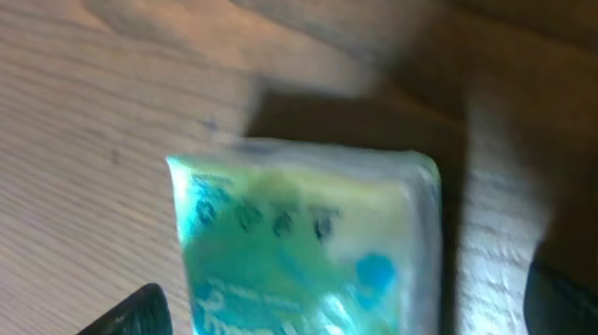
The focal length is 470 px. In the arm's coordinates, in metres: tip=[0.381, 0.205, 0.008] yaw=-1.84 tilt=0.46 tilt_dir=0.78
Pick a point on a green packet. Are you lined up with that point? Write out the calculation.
Green packet: at (309, 234)
Spot straight below the gripper: (334, 316)
Offset right in the image ~ -0.001 m
Offset up in the image ~ 0.022 m
Image right, in the arm's axes = (cos(yaw), sin(yaw)) = (cos(-1.84), sin(-1.84)) = (-0.266, -0.964)
Image up, in the arm's axes = (-sin(yaw), cos(yaw)) = (0.964, -0.266)
Move = offset right * image right + offset up * image up = -0.001 * (-0.266, -0.964) + 0.022 * (0.964, -0.266) = (0.021, -0.005) m
Goal = tip + move = (0.381, 0.205) + (0.021, -0.005) = (0.402, 0.200) m
Length of the move = sqrt(0.021**2 + (-0.005)**2) = 0.022 m
Lined up (within 0.02 m)? 0.022 >= 0.02, so no
